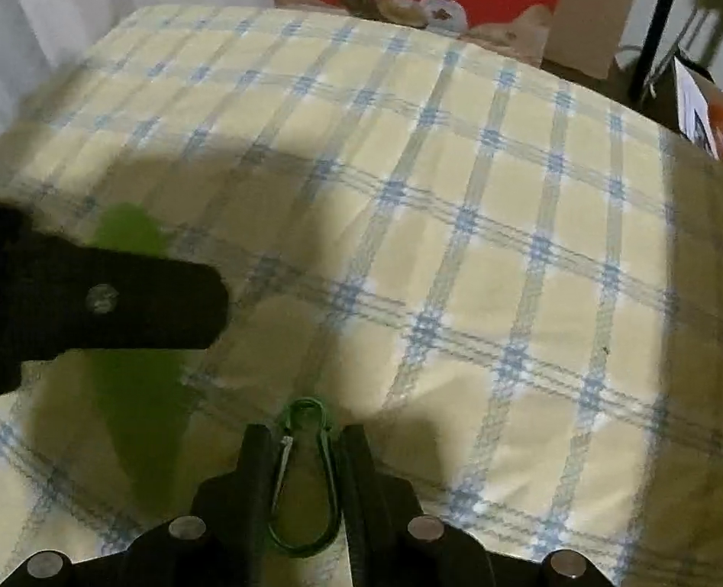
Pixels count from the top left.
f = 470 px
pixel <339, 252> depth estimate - 0.156 m
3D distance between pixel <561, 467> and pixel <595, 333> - 0.047 m
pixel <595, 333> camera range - 0.145 m
